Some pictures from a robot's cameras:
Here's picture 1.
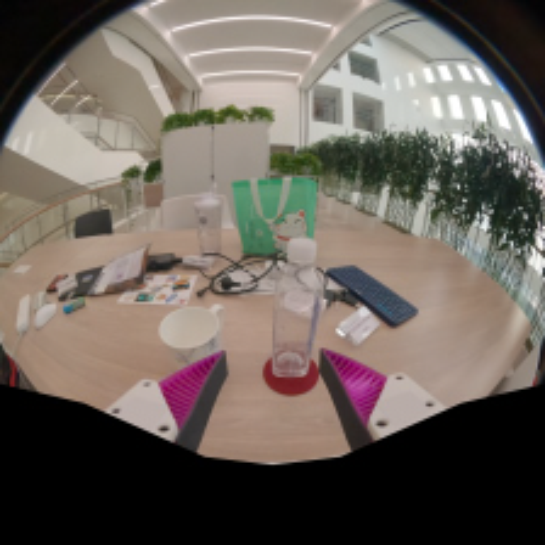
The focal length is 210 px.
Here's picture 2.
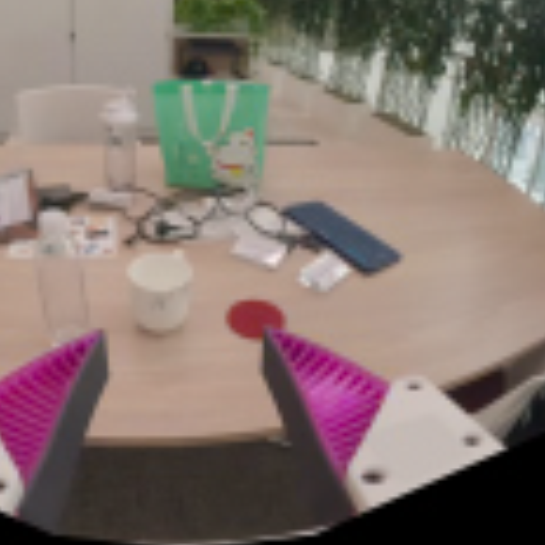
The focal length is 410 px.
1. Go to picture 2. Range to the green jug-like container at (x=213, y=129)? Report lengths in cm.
It's 90.3 cm away.
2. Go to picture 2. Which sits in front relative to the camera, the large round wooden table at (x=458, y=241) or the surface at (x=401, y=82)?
The large round wooden table at (x=458, y=241) is closer to the camera.
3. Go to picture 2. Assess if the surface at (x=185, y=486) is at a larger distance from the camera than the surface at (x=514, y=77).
nope
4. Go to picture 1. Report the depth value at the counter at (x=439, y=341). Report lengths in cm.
The camera is 34.9 cm from the counter at (x=439, y=341).
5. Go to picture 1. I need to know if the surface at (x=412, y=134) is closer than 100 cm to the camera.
nope
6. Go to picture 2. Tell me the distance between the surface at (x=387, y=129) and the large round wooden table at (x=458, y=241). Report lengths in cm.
Somewhere around 242.6 cm.
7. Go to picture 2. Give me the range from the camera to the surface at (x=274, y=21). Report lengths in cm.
444.7 cm, roughly.
